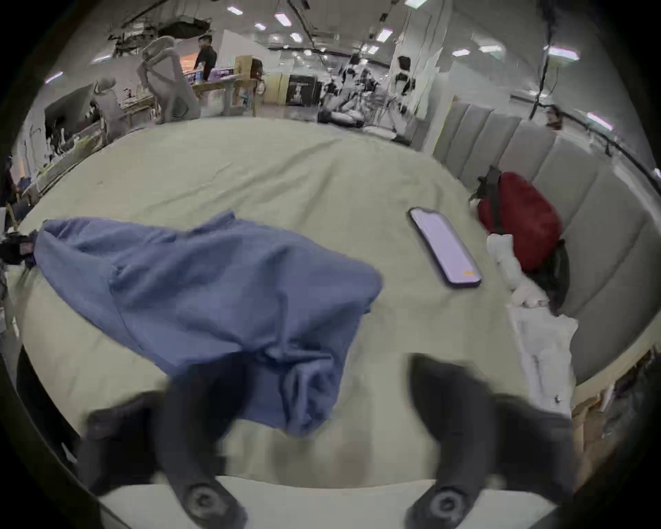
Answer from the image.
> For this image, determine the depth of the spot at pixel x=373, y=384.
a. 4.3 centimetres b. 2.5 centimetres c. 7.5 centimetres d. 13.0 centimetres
d
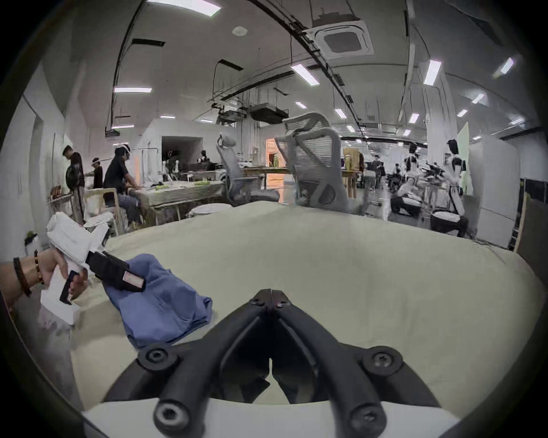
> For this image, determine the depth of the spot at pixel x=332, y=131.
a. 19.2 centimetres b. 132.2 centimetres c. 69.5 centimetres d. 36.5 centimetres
c
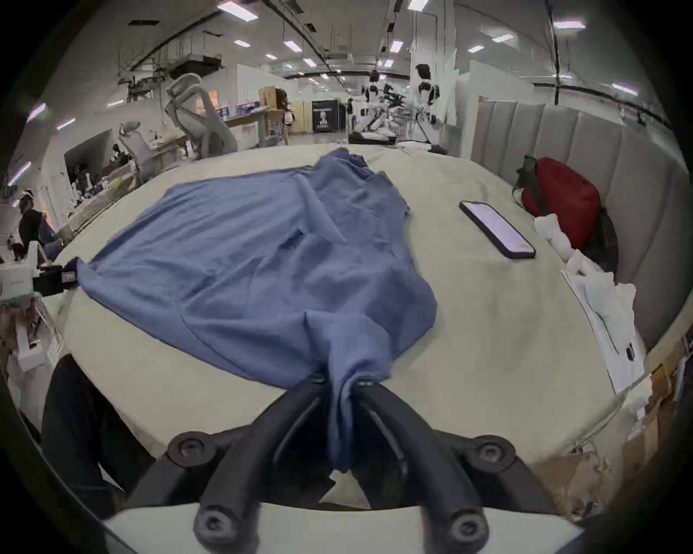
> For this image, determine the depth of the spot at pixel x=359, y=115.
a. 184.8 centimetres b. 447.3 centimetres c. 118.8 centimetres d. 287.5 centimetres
d
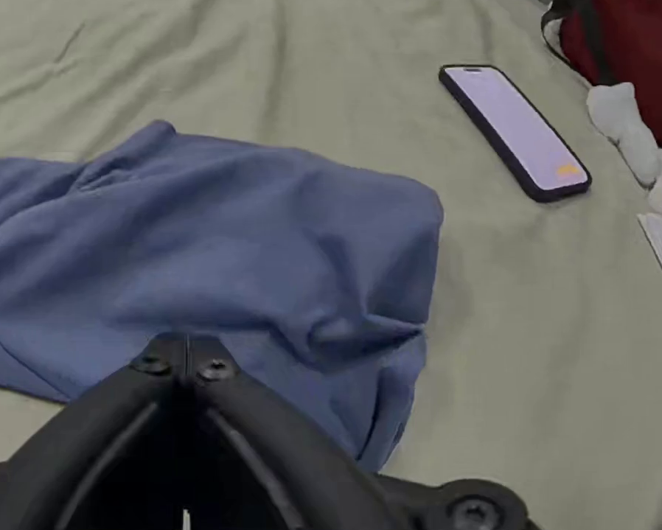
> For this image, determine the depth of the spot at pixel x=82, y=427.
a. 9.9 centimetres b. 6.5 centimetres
b
